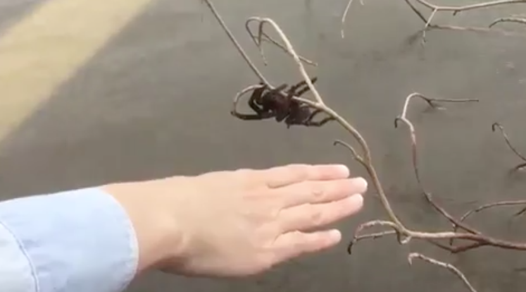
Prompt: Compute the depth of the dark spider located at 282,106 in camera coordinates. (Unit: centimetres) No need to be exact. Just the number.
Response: 107

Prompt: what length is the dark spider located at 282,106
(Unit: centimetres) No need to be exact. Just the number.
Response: 8

